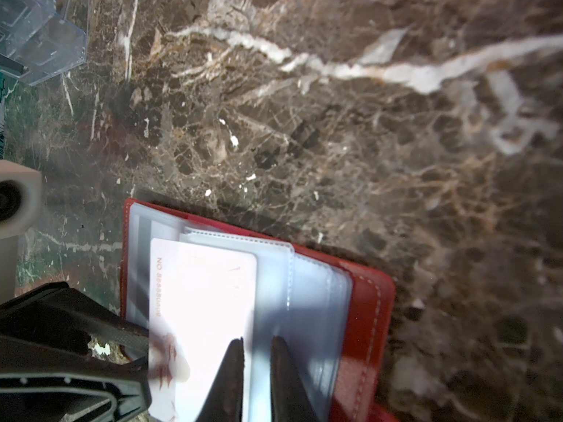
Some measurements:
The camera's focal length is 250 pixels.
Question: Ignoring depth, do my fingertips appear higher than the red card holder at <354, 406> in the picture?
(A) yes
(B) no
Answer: (A)

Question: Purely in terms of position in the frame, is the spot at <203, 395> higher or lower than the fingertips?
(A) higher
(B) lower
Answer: (B)

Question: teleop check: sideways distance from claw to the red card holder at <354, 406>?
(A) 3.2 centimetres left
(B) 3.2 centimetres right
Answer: (B)

